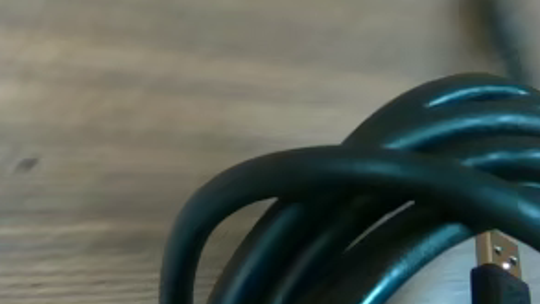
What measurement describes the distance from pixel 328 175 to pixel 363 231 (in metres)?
0.011

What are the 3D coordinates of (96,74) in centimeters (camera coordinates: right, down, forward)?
(-4.1, -1.8, 13.7)

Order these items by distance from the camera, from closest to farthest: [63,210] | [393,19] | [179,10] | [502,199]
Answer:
[502,199], [63,210], [179,10], [393,19]

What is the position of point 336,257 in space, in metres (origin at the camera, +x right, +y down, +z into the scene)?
(0.009, 0.014, 0.083)

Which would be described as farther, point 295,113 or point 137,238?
point 295,113

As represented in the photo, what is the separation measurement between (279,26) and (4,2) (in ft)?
0.235

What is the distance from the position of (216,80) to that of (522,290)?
0.091 meters

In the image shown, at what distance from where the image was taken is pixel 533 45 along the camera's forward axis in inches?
8.47

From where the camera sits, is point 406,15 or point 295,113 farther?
point 406,15

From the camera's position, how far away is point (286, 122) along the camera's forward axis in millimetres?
160

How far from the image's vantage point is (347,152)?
0.081 meters

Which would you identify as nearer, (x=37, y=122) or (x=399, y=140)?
(x=399, y=140)

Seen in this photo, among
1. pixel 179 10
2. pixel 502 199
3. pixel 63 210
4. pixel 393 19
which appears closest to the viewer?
pixel 502 199

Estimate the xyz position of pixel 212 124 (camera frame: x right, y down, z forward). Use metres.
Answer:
(-0.015, -0.007, 0.149)

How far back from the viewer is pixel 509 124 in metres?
0.096

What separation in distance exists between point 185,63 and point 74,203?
0.045 metres

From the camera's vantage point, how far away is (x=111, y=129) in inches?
5.36

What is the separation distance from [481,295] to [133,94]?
0.096 meters

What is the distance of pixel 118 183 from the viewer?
0.134 meters

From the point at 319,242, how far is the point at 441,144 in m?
0.024

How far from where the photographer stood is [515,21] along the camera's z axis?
0.214 metres

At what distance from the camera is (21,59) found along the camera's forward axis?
0.130 m

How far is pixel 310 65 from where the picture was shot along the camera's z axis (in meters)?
0.167
